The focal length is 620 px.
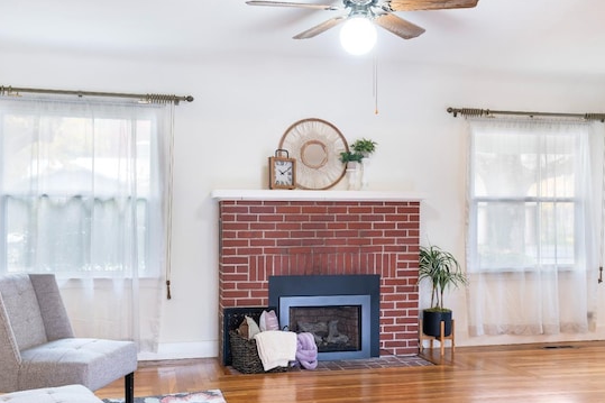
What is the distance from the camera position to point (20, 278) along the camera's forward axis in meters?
3.52

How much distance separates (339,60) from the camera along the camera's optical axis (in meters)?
5.26

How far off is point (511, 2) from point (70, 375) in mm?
3218

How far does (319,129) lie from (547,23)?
76.8 inches

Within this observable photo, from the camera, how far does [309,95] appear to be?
5294 mm

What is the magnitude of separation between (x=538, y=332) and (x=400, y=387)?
2.12 meters

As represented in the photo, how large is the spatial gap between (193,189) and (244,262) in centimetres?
74

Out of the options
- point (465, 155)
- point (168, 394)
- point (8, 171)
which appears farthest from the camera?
point (465, 155)

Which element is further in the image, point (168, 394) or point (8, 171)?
point (8, 171)

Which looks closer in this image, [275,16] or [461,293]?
[275,16]

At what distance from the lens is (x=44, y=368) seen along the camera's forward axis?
302 cm

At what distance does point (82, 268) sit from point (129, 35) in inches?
70.3

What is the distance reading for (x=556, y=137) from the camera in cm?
575

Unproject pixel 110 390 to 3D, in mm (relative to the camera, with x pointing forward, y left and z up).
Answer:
(4068, 1264, -1242)

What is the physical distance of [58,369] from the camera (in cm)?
301

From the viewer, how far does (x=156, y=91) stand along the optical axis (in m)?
5.03

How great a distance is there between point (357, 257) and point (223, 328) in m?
1.22

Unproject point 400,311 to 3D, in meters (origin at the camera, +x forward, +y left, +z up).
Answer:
(5.16, -0.81, -0.91)

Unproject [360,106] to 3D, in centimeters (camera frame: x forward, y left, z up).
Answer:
(540, -50, 82)

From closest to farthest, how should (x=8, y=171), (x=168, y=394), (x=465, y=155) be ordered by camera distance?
(x=168, y=394) → (x=8, y=171) → (x=465, y=155)

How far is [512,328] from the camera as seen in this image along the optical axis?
18.4 ft

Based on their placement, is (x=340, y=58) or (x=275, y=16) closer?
(x=275, y=16)

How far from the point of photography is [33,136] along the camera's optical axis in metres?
4.74
